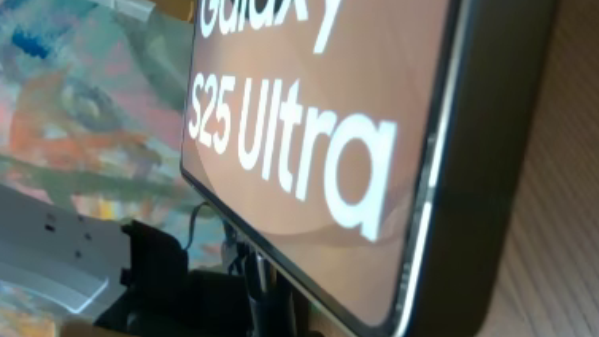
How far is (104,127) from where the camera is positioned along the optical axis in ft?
3.36

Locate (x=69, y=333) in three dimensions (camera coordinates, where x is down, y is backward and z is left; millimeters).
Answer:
(490, -1471, 688)

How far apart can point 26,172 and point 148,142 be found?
276 millimetres

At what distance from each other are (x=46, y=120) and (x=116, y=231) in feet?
2.27

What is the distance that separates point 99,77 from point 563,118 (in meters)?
0.83

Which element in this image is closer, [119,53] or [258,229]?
[258,229]

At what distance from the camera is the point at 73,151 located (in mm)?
1054

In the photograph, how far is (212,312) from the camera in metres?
0.44

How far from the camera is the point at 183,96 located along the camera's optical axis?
1.00 m

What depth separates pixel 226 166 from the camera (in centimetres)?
8.3

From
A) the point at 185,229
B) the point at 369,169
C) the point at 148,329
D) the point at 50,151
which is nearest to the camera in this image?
the point at 369,169

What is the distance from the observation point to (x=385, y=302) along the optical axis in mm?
42

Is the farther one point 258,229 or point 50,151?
point 50,151

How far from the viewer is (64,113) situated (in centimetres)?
97.8

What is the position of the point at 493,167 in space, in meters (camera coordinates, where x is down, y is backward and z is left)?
(0.000, -0.040, -0.015)

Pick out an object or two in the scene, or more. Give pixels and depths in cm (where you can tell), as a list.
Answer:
- cable (267,310)
- phone (350,97): 4.9 cm

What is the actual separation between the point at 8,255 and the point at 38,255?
0.063ft

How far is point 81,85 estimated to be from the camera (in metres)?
0.94
